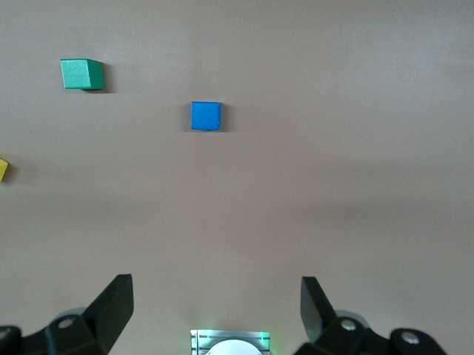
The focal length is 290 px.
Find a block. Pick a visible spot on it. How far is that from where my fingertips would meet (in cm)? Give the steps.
Where the fingertips would meet: pixel (220, 282), depth ≈ 16.4 cm
Block: pixel (83, 74), depth ≈ 49.6 cm
Ahead = object depth - fingertip depth = 49.6 - 16.4 = 33.2 cm
Right of the fingertips ≈ -26.1 cm
Down from the fingertips ≈ -24.2 cm
Total distance = √(ahead² + right² + down²) = √(33.2² + (-26.1)² + (-24.2)²) = 48.7 cm
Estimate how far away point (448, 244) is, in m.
0.623
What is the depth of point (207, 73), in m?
0.540
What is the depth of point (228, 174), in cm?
59.1
